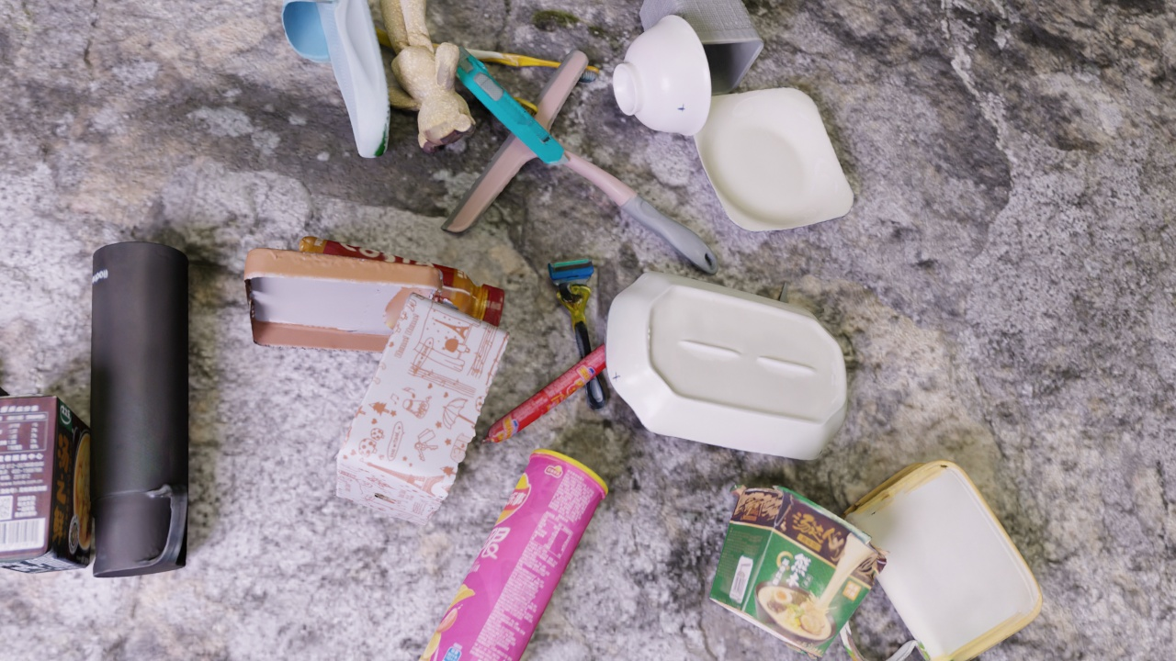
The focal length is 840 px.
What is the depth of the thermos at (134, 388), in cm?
62.6
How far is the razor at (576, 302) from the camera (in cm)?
77.5
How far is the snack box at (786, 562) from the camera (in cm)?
71.3
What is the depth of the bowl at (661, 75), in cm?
83.6
